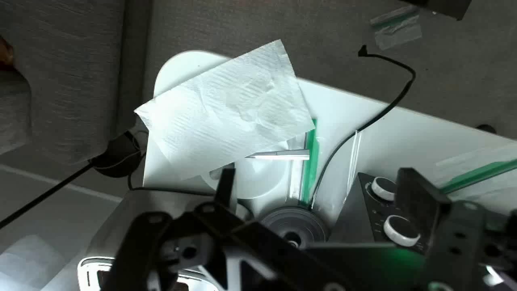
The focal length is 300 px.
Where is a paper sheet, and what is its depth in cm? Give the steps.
Pixel: (234, 111)
Edge pixels: (156, 142), (297, 83)
Size in the image = sqrt((297 - 156)^2 + (142 - 83)^2) = 153 px
True size ≈ 27.3 cm
Distance from the camera = focal length * true size / size in the image = 300 * 27.3 / 153 = 53.5 cm
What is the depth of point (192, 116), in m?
0.513
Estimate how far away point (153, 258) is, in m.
0.090
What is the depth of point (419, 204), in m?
0.138
